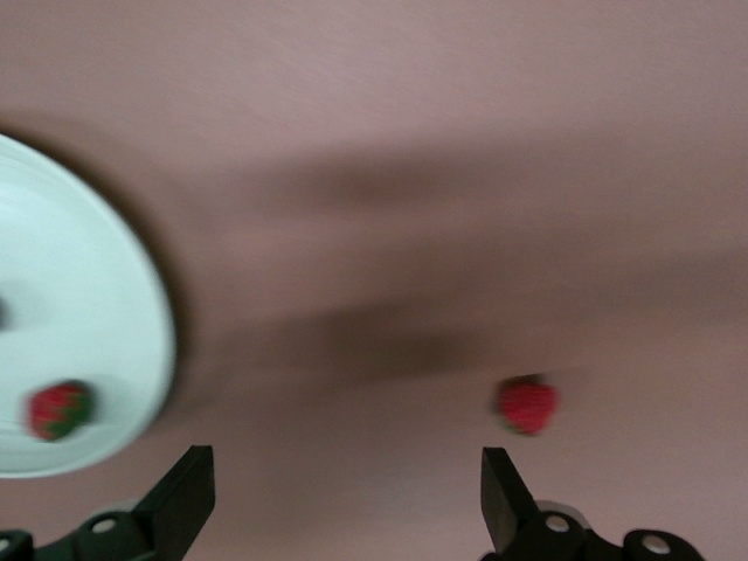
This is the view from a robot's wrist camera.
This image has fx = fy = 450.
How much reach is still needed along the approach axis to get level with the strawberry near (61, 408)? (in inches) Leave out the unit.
3.3
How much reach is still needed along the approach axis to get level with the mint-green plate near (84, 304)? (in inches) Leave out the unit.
3.5
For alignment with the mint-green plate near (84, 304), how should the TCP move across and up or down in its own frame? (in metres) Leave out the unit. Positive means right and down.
-0.152, -0.044
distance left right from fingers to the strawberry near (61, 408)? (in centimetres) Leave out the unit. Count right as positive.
-16.6
